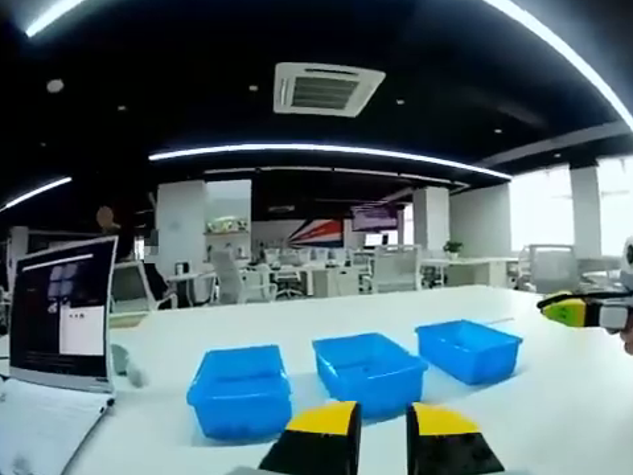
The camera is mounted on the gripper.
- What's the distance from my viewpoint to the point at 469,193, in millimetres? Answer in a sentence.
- The depth of the point at 469,193 is 5052 mm.
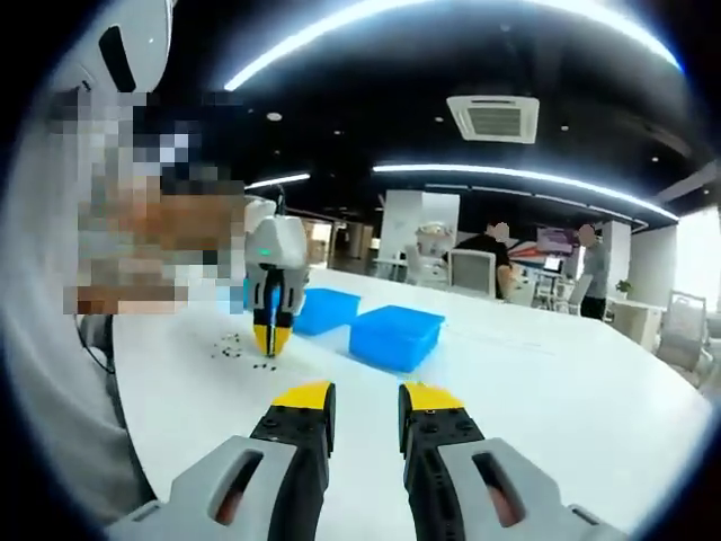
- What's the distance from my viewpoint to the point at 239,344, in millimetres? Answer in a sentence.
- The depth of the point at 239,344 is 320 mm.
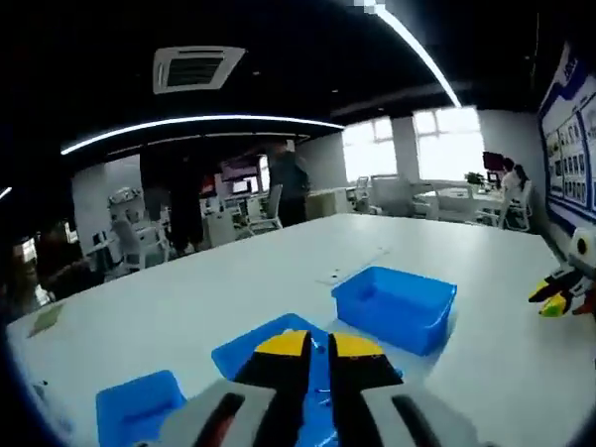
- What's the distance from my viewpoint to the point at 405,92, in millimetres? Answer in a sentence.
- The depth of the point at 405,92 is 2979 mm.
